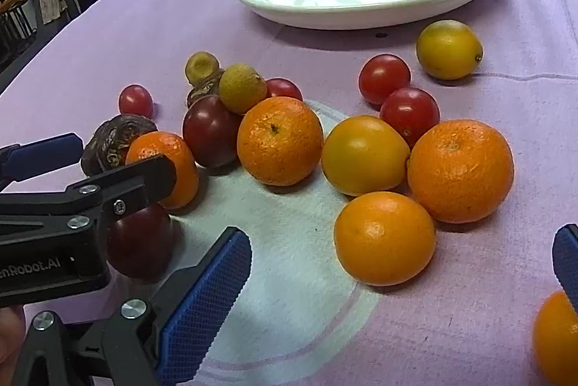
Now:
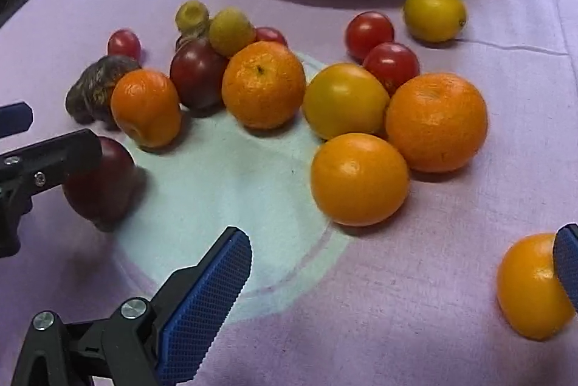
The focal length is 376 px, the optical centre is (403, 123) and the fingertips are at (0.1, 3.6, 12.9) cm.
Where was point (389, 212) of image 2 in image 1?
[417, 270]
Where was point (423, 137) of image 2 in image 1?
[448, 192]
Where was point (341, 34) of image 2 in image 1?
[355, 79]
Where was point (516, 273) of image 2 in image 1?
[551, 322]
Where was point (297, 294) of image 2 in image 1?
[328, 357]
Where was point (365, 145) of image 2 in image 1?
[388, 205]
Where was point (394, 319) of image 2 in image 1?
[428, 376]
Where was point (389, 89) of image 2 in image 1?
[408, 139]
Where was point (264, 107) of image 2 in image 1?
[281, 167]
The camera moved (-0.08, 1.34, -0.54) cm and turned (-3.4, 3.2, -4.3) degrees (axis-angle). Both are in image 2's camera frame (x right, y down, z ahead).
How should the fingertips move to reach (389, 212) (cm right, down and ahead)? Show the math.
Match in image 1: (417, 270)
Lens distortion: too large to triangulate
Depth ≈ 14.2 cm
Right of the camera = (x - centre x) · depth / focal length = (389 - 403) · 14.2 / 376 = -0.5 cm
Down from the camera = (y - centre y) · depth / focal length = (212 - 123) · 14.2 / 376 = 3.4 cm
Offset = (right, down, depth) - fingertips = (-0.5, 3.4, 14.2) - (0.1, 3.6, 12.9) = (-0.6, -0.2, 1.3) cm
Between the fingers? maybe
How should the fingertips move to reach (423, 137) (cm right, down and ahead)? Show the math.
Match in image 1: (448, 192)
Lens distortion: small
With the camera's turn undone = (448, 192) rotated by (3.4, -3.2, 4.3) degrees = (422, 171)
Disparity in y = 171 - 137 = 34 px
Pixels from centre = 171 - 123 = 48 px
Depth = (focal length · move down - pixels from centre · move ahead) / disparity = (376 · 1.34 - 48 · (-0.54)) / 34 = (503.84 - (-25.92)) / 34 = 529.76 / 34 = 15.6 cm
Right of the camera = (x - centre x) · depth / focal length = (423 - 403) · 15.6 / 376 = 0.8 cm
Down from the camera = (y - centre y) · depth / focal length = (137 - 123) · 15.6 / 376 = 0.6 cm
Offset = (right, down, depth) - fingertips = (0.8, 0.6, 15.6) - (0.1, 3.6, 12.9) = (0.7, -3.0, 2.7) cm
Between the fingers? no
